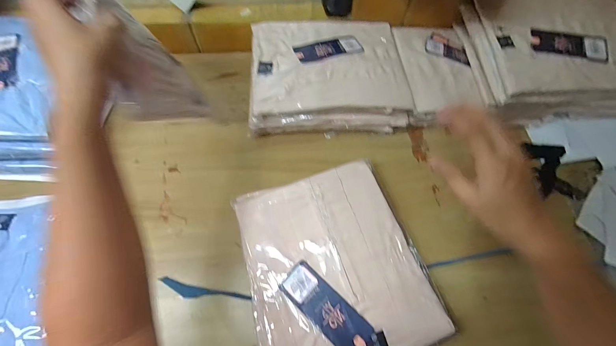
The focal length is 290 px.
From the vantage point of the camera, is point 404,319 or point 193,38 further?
point 193,38

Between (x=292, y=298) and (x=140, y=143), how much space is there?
36.3 centimetres

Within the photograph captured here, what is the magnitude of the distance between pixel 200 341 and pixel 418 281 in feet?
0.959

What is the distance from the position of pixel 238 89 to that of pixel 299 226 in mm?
312

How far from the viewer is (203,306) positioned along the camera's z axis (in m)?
0.388

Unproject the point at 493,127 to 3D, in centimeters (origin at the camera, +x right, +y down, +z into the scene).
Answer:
(15.4, -3.8, 23.8)

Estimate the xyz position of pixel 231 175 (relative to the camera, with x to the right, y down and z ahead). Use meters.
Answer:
(-0.126, 0.004, 0.474)

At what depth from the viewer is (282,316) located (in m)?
0.347

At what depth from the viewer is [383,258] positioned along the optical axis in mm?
379

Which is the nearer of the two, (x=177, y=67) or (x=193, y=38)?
(x=177, y=67)

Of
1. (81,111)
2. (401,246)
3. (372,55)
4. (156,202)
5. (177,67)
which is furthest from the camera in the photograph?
(372,55)

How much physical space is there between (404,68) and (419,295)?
0.368m

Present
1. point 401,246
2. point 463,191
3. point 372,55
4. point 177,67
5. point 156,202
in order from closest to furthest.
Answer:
point 463,191
point 177,67
point 401,246
point 156,202
point 372,55

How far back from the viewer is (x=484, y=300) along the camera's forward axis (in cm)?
39.8

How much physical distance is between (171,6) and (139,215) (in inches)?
15.47

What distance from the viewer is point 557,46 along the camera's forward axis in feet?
1.507

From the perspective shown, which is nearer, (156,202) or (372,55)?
(156,202)

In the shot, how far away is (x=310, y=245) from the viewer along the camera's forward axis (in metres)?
0.379

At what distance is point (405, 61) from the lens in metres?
0.509

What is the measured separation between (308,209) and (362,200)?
7.9cm

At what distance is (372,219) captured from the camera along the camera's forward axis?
1.317 feet

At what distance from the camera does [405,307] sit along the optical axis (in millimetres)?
356

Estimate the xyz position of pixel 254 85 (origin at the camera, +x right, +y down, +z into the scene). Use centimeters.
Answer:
(-8.5, -13.9, 45.5)
